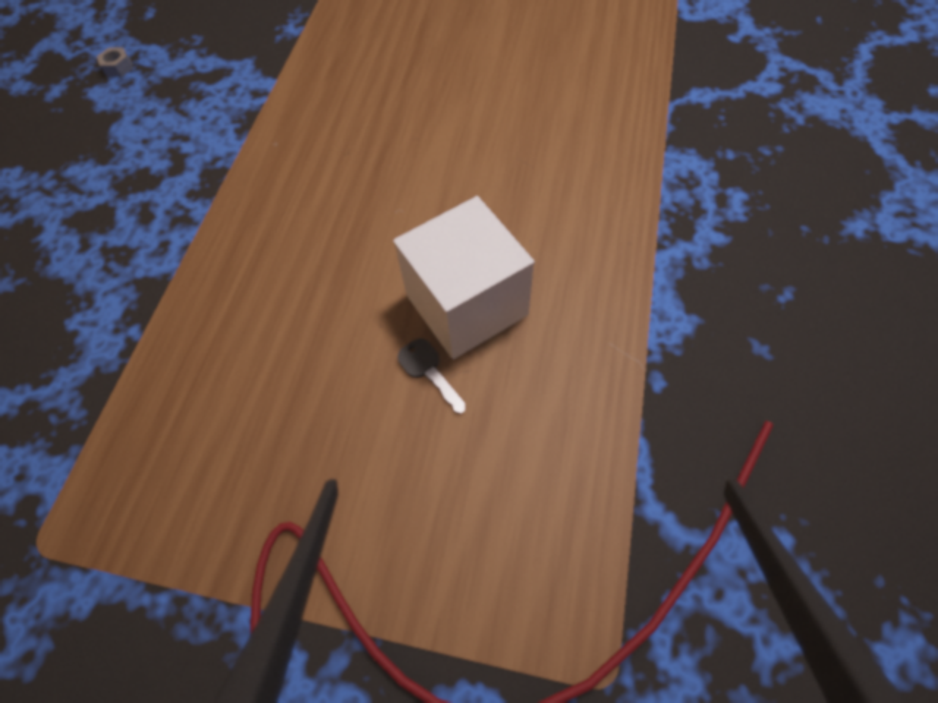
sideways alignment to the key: 4 centimeters left
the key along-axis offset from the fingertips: 18 centimeters
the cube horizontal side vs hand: left
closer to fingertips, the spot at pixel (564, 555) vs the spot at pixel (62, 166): the spot at pixel (564, 555)
